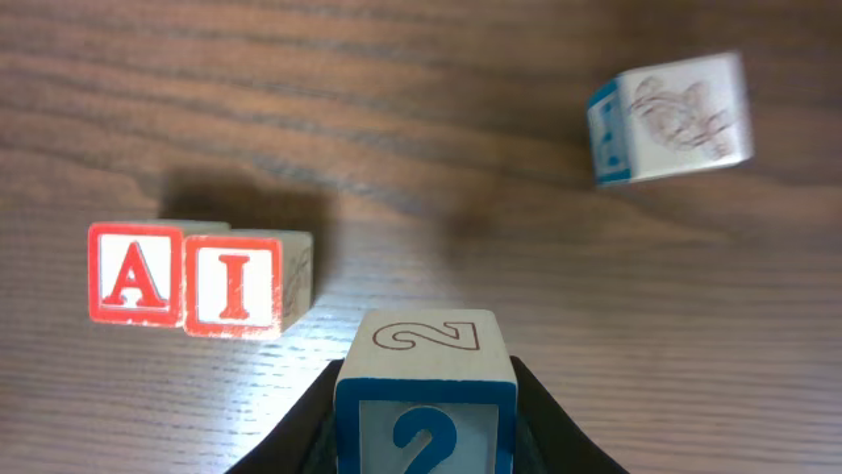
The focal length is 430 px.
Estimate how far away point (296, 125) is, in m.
0.15
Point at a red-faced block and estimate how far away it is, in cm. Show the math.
Position in the image: (136, 249)
Edges: (158, 220), (158, 325)
Size in the image = 325 - 220 = 105 px
Real size ~ 3.2 cm
Distance from the camera = focal length * real size / size in the image = 430 * 3.2 / 105 = 13.1 cm
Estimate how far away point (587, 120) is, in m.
0.14
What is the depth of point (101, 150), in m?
0.16
